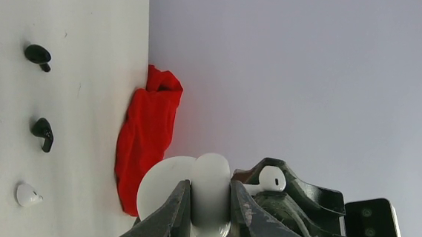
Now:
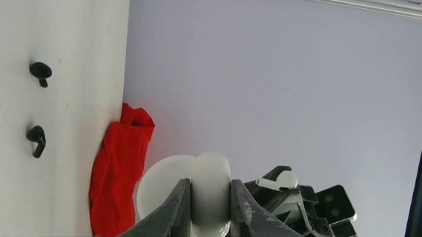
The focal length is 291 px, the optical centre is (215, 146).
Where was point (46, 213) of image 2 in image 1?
[66, 203]
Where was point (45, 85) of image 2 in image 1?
[48, 69]
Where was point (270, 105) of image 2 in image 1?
[310, 63]
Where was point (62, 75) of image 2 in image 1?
[69, 51]
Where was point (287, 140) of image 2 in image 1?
[327, 102]
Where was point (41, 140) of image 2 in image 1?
[48, 134]
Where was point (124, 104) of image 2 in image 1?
[150, 66]
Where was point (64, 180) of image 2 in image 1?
[85, 163]
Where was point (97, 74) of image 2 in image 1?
[115, 40]
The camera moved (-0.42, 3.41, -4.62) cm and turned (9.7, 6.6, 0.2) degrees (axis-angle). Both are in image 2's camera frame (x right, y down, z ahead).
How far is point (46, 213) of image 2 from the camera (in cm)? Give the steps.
Match in image 1: (66, 203)
Lens distortion: small
With the camera's turn undone = (66, 203) rotated by (-9.7, -6.6, -0.2) degrees = (12, 263)
Parallax in y = 263 - 213 = 50 px
Pixels from centre = 263 - 146 = 117 px
Depth = (focal length * move down - pixels from centre * move ahead) / parallax = (291 * 3.41 - 117 * (-4.62)) / 50 = (992.31 - (-540.54)) / 50 = 1532.85 / 50 = 30.7 cm
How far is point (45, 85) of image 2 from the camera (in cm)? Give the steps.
Match in image 1: (48, 69)
Lens distortion: small
With the camera's turn undone = (48, 69) rotated by (-9.7, -6.6, -0.2) degrees = (6, 117)
Parallax in x = 6 - 45 = -39 px
Pixels from centre = 6 - 215 = -209 px
Depth = (focal length * move right - pixels from centre * move ahead) / parallax = (291 * (-0.42) - (-209) * (-4.62)) / (-39) = (-122.22 - 965.58) / (-39) = -1087.8 / (-39) = 27.9 cm
